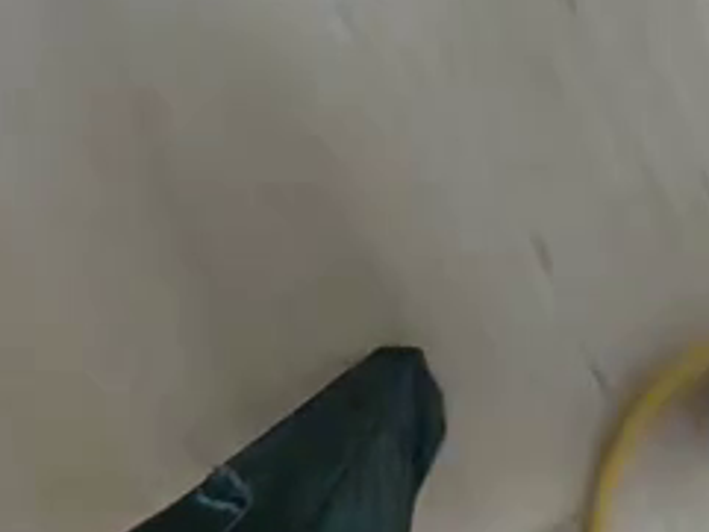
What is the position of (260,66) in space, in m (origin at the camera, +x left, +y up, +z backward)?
(0.009, 0.020, -0.096)

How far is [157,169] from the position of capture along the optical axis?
0.324ft

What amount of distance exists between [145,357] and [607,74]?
0.182 feet

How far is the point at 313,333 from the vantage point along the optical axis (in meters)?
0.10

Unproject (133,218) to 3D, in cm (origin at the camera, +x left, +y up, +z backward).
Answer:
(2.1, 0.5, -10.0)

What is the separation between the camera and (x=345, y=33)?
95 mm

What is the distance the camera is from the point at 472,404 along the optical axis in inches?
4.03

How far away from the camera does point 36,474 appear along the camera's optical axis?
0.10 meters

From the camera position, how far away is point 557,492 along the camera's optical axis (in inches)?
4.09

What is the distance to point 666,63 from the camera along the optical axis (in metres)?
0.10

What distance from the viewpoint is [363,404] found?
89 millimetres

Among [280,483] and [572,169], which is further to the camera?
[572,169]

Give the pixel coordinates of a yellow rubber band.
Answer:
(598, 518)

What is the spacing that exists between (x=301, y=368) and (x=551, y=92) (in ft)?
0.13

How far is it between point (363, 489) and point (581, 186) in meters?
0.04

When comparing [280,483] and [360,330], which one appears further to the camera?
[360,330]
